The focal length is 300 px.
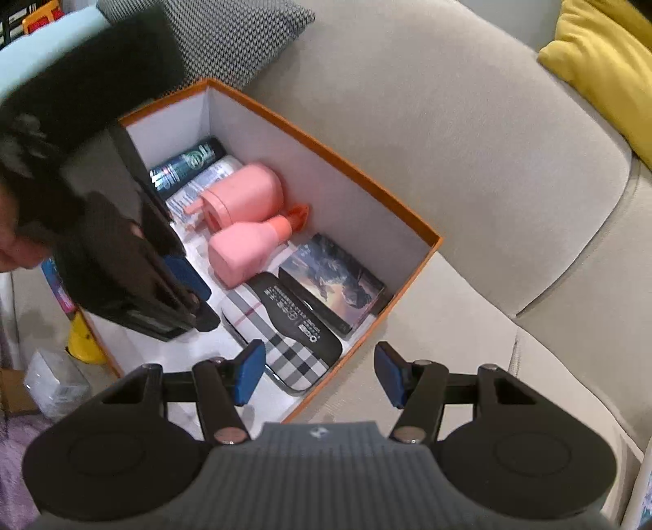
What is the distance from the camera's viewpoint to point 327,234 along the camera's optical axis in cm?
27.0

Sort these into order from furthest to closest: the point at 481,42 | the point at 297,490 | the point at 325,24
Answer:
the point at 325,24 > the point at 481,42 > the point at 297,490

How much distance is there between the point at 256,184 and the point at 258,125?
0.186 ft

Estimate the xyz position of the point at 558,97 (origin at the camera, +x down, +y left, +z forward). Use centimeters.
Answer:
(-15.8, -20.3, 17.3)

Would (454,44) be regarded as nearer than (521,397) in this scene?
No

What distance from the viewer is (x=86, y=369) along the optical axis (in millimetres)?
203

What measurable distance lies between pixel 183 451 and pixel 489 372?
0.086m

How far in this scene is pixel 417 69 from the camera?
245 millimetres

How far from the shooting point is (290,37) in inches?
12.02

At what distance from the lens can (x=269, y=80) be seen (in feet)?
1.195

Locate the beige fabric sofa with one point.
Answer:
(469, 163)

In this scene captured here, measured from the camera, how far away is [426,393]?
74 millimetres

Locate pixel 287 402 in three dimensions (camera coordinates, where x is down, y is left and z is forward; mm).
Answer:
(101, 33, 225)

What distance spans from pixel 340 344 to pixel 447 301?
13.6 centimetres

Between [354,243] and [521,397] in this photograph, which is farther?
[354,243]

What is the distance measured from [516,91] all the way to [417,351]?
0.865ft

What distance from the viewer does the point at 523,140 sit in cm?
20.8

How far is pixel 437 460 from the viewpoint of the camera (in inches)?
1.87
